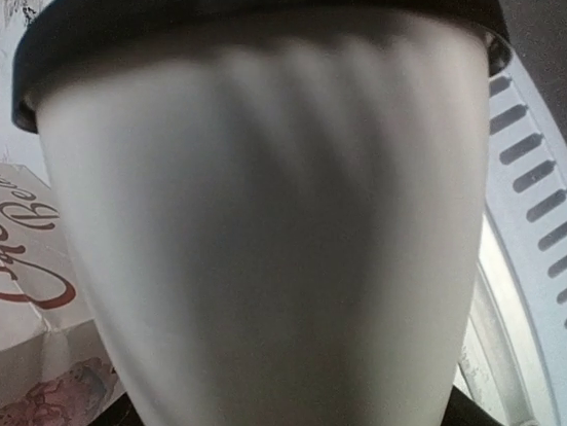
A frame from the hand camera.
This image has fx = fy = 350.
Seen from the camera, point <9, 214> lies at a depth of 94 mm.
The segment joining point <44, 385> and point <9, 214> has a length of 61 mm.
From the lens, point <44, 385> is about 66 mm away.
